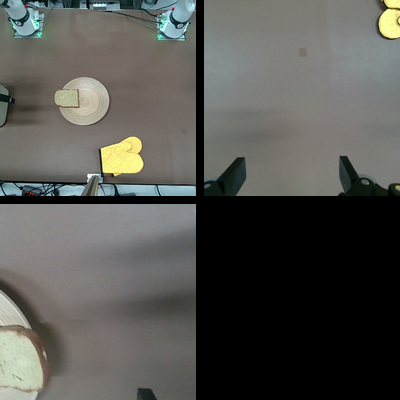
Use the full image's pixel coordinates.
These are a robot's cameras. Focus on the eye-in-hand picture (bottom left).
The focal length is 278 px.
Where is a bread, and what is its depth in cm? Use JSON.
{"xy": [15, 358], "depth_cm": 45.4}
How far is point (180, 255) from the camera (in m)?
0.38
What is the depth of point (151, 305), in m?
0.41
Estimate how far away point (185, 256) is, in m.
0.38
